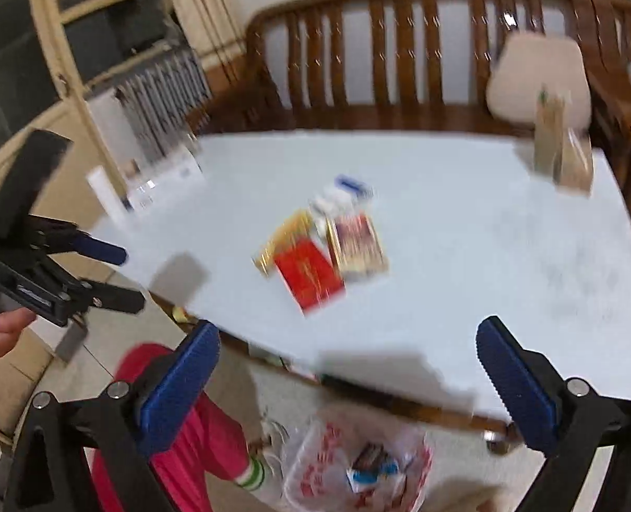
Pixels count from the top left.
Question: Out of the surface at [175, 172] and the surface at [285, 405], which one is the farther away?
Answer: the surface at [285, 405]

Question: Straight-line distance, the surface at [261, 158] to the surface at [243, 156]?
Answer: 6.2 cm

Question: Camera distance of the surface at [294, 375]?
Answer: 68.2 cm

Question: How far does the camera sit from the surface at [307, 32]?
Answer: 133.3 cm

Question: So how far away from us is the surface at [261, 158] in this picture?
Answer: 67.9 cm

